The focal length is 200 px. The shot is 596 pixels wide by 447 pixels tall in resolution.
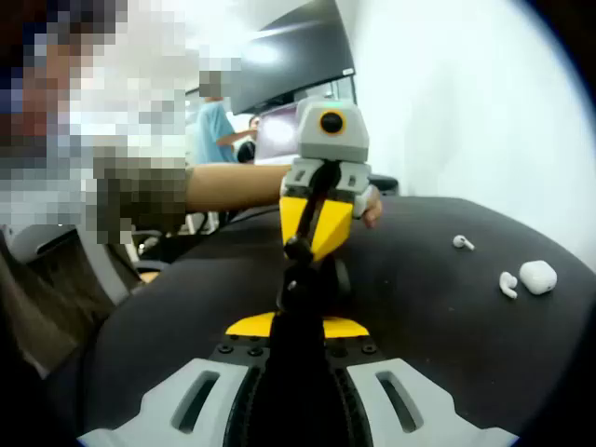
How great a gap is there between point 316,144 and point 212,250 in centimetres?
19.8

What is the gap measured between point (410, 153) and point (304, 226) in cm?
107.2

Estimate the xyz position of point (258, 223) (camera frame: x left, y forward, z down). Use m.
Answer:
(0.078, 0.381, -0.001)

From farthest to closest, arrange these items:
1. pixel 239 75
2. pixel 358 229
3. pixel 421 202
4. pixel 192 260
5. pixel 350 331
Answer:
pixel 239 75
pixel 421 202
pixel 358 229
pixel 192 260
pixel 350 331

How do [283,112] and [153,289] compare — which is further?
[283,112]

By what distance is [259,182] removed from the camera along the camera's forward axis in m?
0.310

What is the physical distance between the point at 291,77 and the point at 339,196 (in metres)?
0.631

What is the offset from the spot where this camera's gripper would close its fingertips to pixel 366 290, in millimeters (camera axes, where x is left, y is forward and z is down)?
(-47, 26, 1)

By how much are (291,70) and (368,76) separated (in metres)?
1.308

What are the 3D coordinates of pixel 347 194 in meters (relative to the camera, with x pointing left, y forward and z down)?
(-0.039, 0.151, -0.024)

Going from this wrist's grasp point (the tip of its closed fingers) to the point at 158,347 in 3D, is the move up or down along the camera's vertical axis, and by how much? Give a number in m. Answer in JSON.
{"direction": "down", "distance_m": 0.032}

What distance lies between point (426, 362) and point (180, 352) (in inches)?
6.02

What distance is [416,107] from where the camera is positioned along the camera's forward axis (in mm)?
713

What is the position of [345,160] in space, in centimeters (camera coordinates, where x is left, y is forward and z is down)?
(-5.0, 19.6, -6.7)

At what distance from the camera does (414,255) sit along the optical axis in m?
0.198

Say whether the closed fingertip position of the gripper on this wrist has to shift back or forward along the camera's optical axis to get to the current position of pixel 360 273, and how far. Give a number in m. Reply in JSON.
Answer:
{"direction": "forward", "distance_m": 0.052}

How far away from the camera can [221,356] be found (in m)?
0.062

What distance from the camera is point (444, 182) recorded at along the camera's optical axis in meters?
0.622

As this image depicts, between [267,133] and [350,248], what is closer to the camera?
[350,248]

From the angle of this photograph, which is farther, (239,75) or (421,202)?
(239,75)

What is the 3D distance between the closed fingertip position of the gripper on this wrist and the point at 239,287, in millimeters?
80

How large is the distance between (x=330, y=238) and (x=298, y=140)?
126mm

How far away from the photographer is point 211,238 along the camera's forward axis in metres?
0.314

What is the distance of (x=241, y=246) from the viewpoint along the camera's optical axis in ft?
0.893

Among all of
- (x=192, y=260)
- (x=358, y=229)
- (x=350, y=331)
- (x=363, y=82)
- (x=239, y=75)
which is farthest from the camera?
(x=363, y=82)

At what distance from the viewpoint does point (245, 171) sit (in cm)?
30.9

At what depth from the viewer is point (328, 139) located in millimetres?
183
